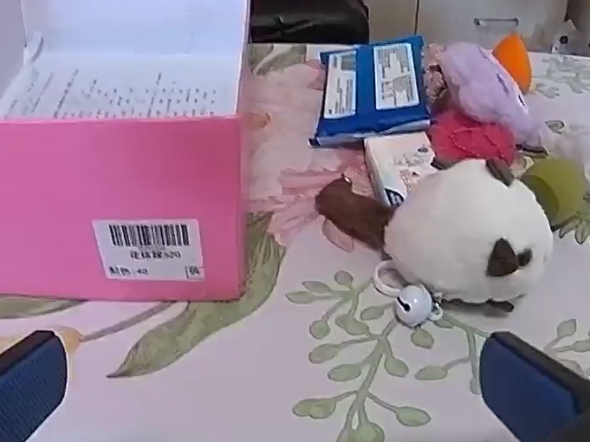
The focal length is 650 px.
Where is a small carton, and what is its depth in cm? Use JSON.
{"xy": [398, 168], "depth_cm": 38.8}
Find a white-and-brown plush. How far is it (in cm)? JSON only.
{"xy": [468, 233], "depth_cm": 28.5}
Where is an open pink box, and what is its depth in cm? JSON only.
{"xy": [52, 198], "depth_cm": 28.4}
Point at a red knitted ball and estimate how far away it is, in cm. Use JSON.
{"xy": [472, 138], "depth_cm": 39.0}
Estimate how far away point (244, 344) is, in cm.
30.5
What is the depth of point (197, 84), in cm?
50.3
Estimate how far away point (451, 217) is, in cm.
29.3
